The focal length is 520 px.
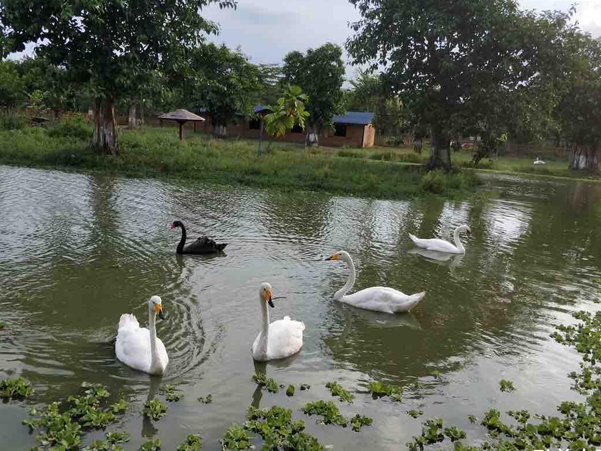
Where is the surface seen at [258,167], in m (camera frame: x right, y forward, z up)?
(-1.97, 24.53, 2.76)

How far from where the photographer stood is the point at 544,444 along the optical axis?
5.77 m

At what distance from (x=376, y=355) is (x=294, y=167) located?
18.8m

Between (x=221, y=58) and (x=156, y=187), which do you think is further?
(x=221, y=58)

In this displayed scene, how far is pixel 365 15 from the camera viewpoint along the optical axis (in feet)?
100

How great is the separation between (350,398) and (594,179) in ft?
141

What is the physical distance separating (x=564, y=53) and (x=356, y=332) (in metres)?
24.7

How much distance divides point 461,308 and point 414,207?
10.6 m

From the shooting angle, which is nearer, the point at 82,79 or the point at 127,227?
the point at 127,227

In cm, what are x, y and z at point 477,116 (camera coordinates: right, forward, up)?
(941, 2796, 581)

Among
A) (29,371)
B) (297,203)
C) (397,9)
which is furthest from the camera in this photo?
(397,9)

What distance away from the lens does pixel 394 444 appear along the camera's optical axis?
221 inches

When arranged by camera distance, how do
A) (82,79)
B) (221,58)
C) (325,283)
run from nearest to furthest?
(325,283) → (82,79) → (221,58)

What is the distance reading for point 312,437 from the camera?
5.53 metres

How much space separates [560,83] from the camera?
2846cm

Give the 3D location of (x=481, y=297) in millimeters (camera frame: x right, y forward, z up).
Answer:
(3596, 10547, -1435)

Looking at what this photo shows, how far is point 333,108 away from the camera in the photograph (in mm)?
50459

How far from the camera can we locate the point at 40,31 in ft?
69.6

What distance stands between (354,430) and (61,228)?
983cm

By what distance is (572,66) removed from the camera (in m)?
27.6

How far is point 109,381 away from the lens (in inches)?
250

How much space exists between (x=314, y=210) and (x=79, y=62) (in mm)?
12389

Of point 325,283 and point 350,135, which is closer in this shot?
point 325,283
